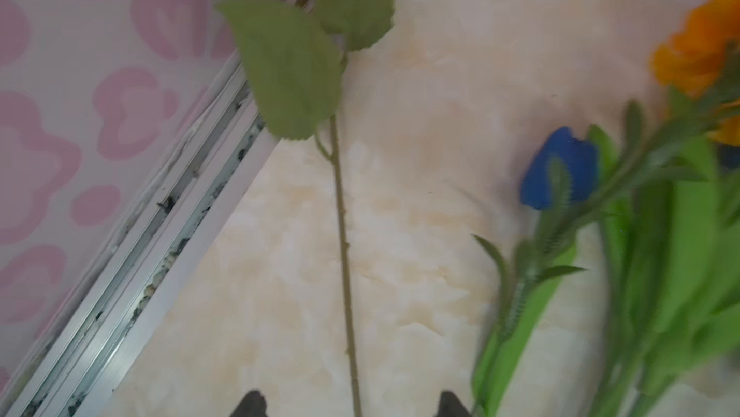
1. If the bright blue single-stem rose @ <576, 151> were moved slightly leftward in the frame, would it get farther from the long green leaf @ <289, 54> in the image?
no
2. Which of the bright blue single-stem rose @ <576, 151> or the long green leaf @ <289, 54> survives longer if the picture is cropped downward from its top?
the bright blue single-stem rose
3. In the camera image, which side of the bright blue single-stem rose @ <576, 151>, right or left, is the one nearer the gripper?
left
